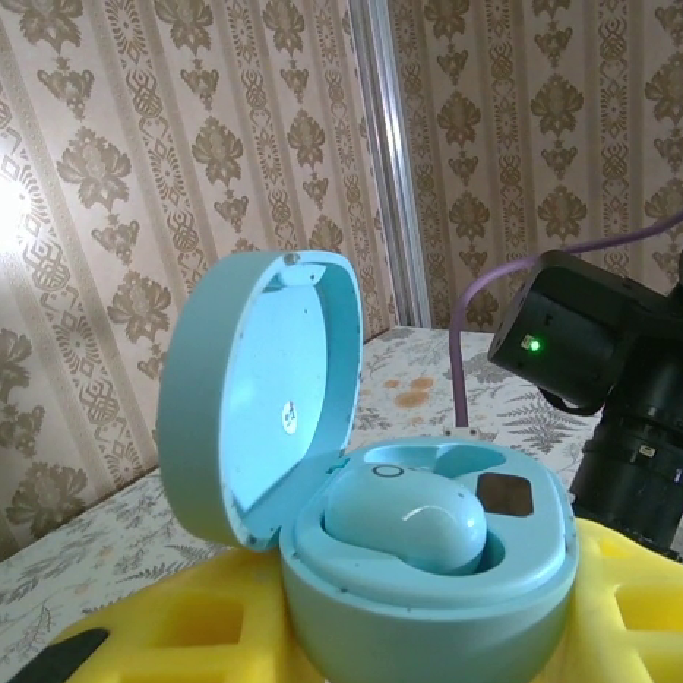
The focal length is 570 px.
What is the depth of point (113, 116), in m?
0.535
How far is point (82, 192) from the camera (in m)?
0.519
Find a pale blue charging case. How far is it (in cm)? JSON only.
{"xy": [433, 585], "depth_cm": 6.0}
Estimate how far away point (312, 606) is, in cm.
6.3
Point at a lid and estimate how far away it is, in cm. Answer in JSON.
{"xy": [250, 395], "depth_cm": 8.1}
